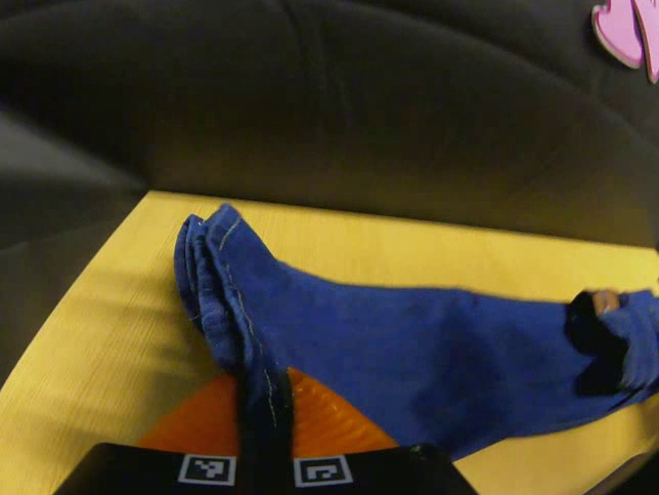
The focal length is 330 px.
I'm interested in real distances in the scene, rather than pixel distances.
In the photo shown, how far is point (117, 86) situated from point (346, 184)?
0.219 metres

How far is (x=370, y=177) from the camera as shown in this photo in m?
0.290

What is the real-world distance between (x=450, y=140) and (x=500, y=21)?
0.409 feet

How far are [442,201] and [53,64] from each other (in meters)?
0.379

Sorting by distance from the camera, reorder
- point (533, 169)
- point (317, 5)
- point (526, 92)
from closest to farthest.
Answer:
point (317, 5) → point (526, 92) → point (533, 169)

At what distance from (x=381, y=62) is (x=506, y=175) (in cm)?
18.5

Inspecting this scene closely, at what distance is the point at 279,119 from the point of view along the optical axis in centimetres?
22.4

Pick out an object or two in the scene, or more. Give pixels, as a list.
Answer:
- cuffs [214,284]

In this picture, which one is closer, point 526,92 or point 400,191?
point 526,92

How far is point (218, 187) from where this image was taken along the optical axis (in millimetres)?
292

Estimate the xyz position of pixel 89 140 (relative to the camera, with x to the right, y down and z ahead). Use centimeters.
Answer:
(-20.4, -10.3, 21.3)

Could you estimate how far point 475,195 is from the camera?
0.316m

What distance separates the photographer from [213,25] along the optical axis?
0.482ft

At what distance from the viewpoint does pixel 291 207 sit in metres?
0.322

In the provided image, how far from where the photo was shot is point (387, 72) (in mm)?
191

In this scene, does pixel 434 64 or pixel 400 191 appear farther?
pixel 400 191

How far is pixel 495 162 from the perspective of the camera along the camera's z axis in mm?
272

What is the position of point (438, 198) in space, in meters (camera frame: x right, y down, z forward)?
(0.113, -0.054, 0.320)
